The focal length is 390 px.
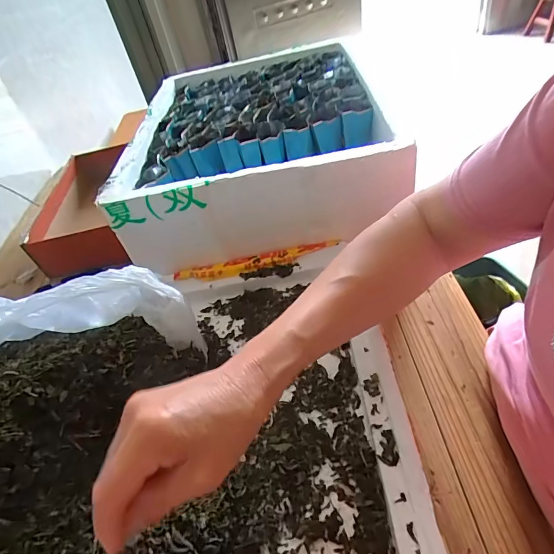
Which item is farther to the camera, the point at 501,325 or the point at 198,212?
the point at 198,212

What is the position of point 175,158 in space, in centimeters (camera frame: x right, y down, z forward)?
(-13.9, -16.3, 53.0)

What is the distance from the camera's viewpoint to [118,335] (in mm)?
405

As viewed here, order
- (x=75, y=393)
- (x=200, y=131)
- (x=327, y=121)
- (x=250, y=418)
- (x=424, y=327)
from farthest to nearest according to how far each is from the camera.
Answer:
(x=200, y=131), (x=327, y=121), (x=424, y=327), (x=75, y=393), (x=250, y=418)

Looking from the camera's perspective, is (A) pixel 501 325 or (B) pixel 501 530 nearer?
(B) pixel 501 530

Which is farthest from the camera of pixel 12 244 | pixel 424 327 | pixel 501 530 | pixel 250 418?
pixel 12 244

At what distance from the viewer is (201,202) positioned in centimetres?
44.2

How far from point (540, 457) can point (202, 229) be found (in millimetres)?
387

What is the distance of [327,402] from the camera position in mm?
369

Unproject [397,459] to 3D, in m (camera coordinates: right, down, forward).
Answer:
(0.095, 0.144, 0.304)

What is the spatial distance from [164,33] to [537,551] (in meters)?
1.98

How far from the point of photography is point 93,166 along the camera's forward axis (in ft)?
2.74

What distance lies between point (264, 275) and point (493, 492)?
1.019 ft

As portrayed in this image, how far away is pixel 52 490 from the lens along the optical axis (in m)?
0.33

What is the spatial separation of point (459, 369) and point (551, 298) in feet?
0.57

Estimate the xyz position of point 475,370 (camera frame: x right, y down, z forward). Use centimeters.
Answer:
(19.9, 9.4, 38.8)

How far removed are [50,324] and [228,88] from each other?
1.802 ft

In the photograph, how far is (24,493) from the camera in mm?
320

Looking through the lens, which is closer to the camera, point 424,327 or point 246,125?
point 424,327

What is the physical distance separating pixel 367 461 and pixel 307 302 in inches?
5.68

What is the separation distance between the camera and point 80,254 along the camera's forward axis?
61.1 cm

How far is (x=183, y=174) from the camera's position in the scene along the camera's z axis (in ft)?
1.75

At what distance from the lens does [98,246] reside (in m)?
0.61
